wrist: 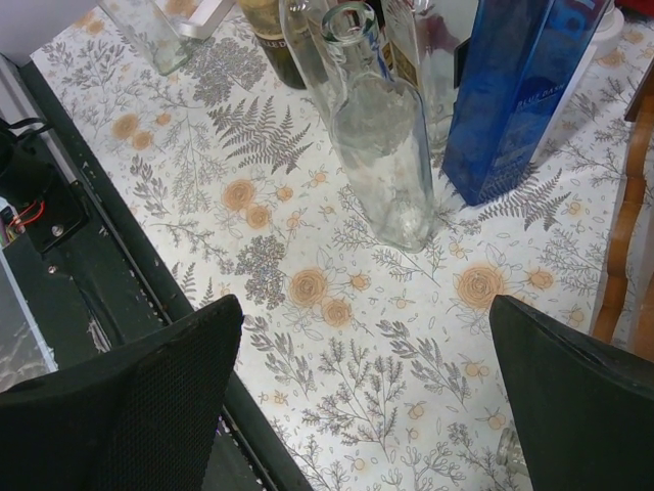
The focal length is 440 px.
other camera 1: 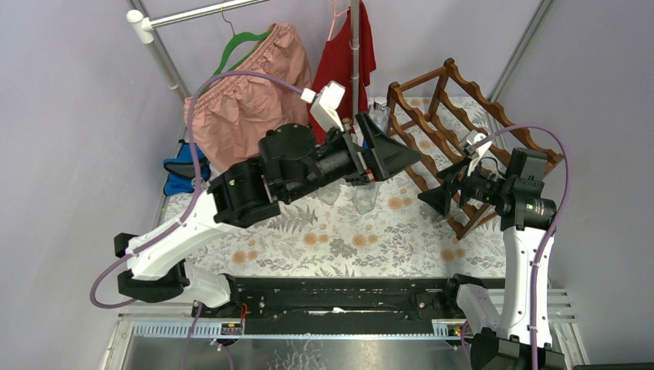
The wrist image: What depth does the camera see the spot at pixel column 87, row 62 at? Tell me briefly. Somewhere near 69.4 cm.
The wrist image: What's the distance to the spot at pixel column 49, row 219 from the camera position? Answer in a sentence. The spot at pixel column 49, row 219 sits about 58.1 cm away.
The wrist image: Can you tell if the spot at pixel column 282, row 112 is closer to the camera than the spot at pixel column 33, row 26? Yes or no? yes
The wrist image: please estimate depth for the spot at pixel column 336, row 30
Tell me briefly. Depth: 22.6 cm.
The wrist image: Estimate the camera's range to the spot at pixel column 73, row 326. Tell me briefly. Roughly 51.9 cm from the viewpoint.
